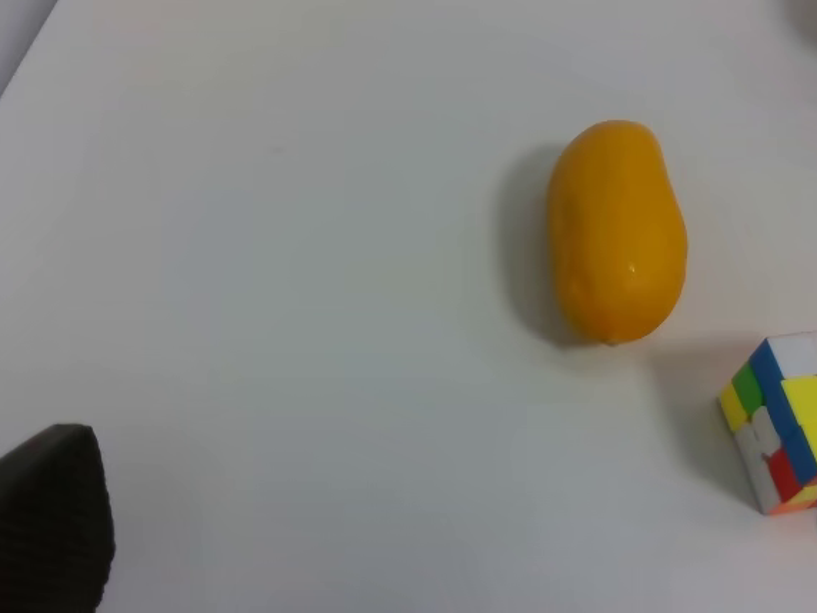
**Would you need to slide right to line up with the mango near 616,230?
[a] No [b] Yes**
b

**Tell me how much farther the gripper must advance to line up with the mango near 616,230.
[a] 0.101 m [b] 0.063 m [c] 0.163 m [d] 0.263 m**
c

